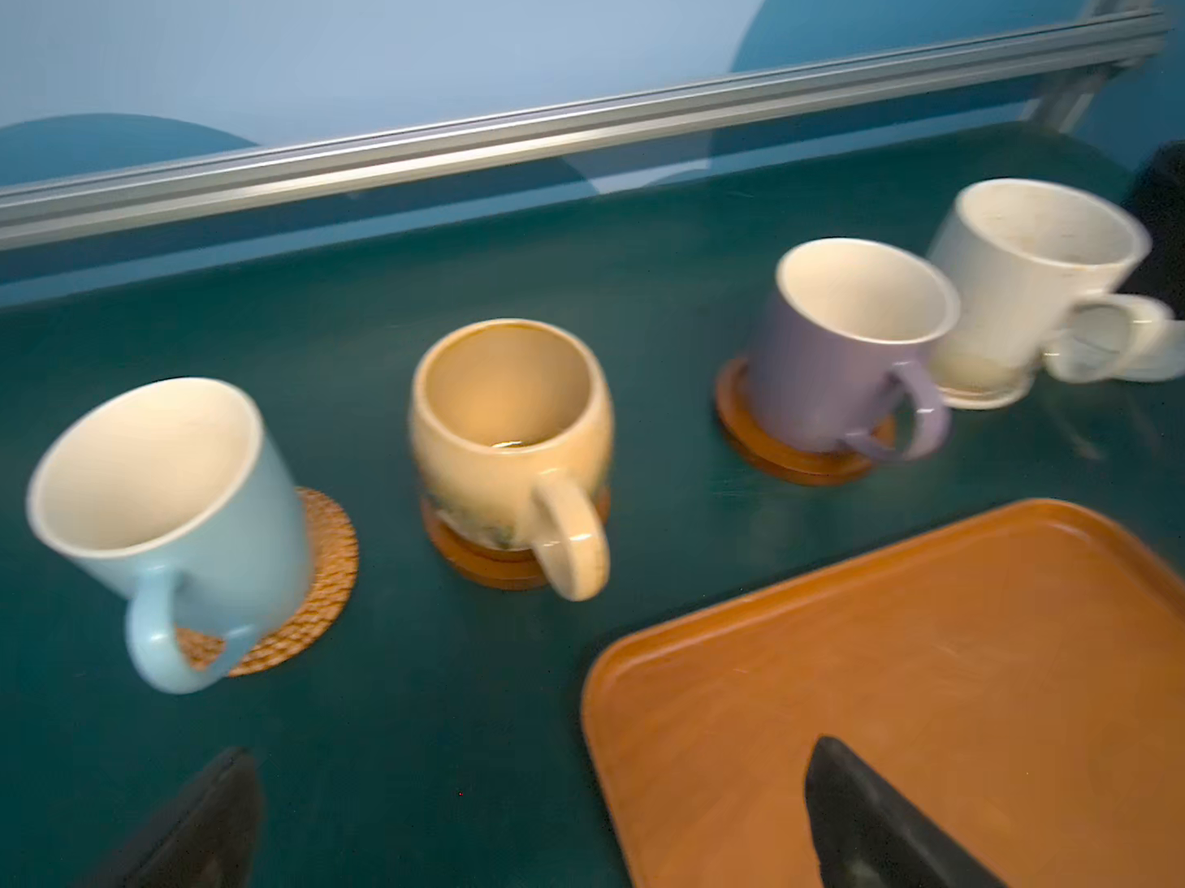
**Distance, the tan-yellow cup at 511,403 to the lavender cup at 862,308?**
8.6 in.

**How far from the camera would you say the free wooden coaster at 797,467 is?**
12.7 in.

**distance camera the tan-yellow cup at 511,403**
11.4 in.

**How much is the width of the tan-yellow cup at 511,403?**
3.4 in.

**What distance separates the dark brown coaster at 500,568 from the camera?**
11.2 in.

